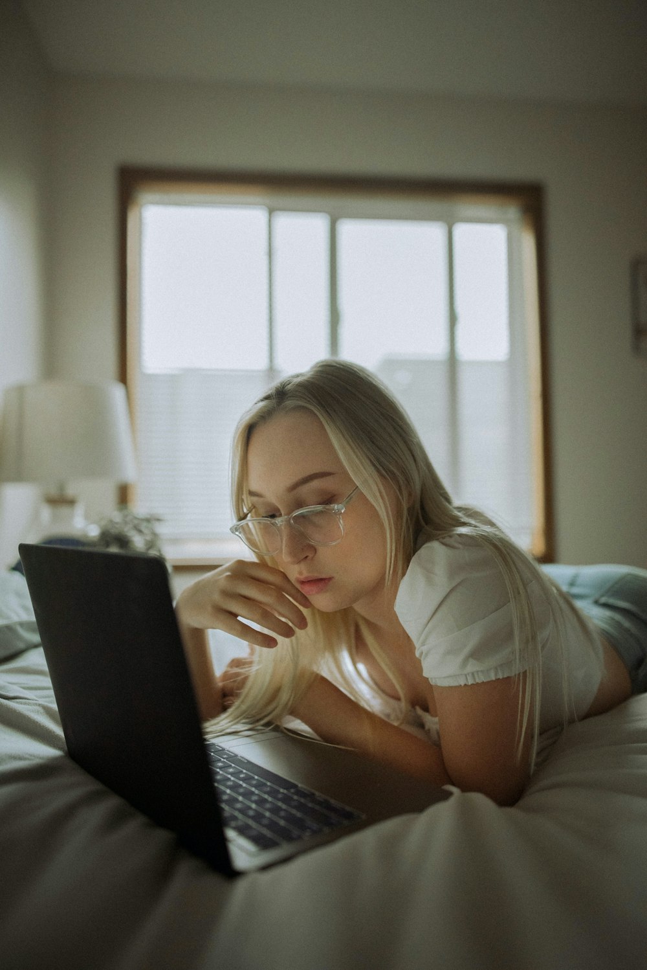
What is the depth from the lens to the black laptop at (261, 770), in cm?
58.6
